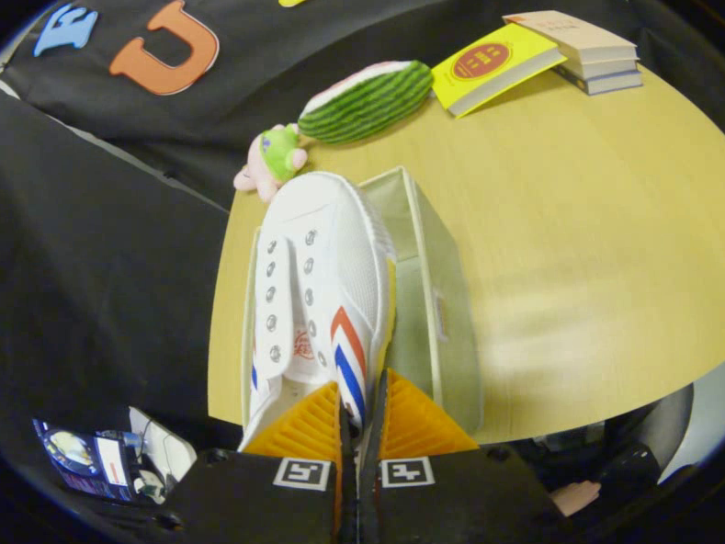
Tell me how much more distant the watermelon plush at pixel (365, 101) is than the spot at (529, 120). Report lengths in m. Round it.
0.08
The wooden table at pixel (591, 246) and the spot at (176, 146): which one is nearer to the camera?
wooden table at pixel (591, 246)
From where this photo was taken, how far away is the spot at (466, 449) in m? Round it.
0.08
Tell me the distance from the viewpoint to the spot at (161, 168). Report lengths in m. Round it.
0.87
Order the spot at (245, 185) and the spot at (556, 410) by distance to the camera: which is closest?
spot at (556, 410)
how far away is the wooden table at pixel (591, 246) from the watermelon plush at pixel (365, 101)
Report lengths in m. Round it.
0.46
